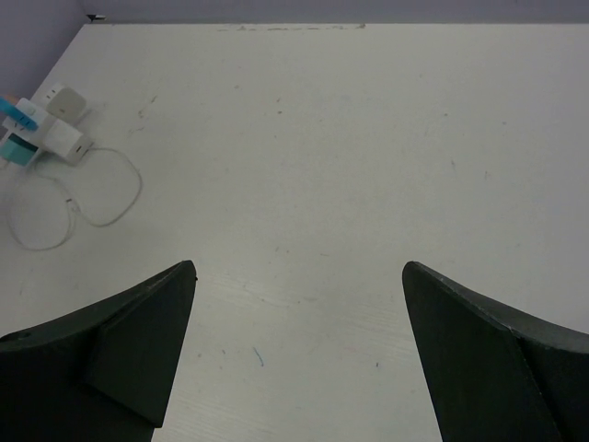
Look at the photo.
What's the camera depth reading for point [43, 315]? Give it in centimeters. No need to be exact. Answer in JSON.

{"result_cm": 51}

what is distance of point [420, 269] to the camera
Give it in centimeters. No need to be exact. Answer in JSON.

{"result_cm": 13}

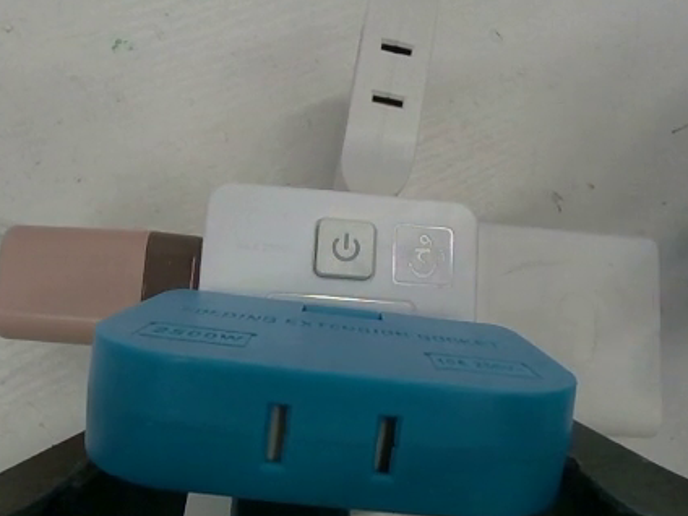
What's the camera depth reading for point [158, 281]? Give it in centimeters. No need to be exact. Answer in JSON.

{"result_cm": 14}

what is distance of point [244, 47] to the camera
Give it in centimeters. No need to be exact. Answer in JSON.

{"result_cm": 22}

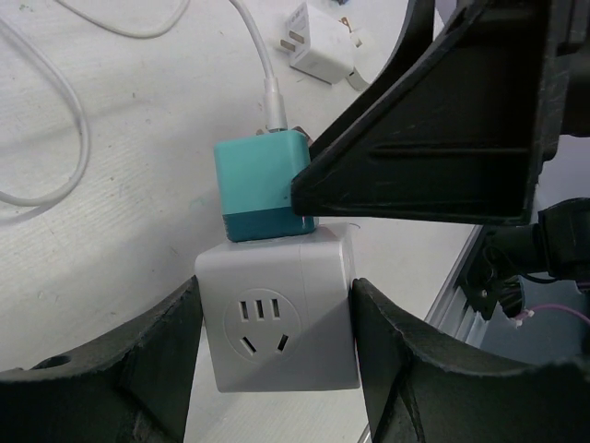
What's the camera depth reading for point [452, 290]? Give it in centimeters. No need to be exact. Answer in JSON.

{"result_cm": 42}

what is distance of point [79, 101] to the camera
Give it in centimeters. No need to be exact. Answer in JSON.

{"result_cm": 21}

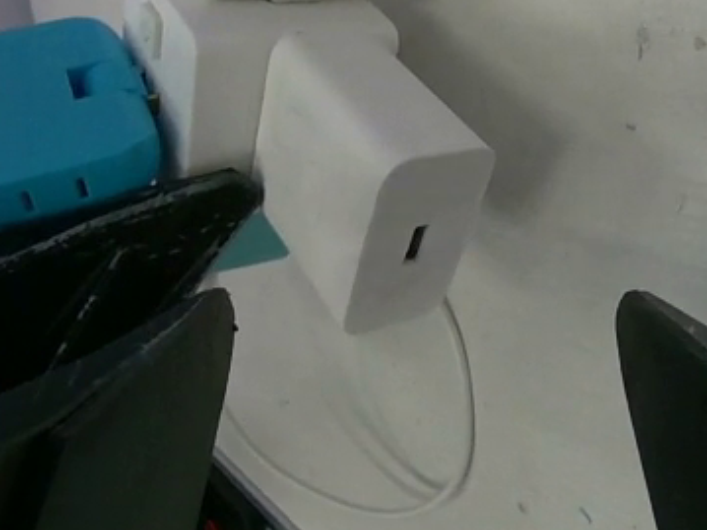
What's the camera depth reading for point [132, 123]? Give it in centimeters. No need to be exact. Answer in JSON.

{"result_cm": 20}

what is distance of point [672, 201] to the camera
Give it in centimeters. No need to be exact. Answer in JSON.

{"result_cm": 17}

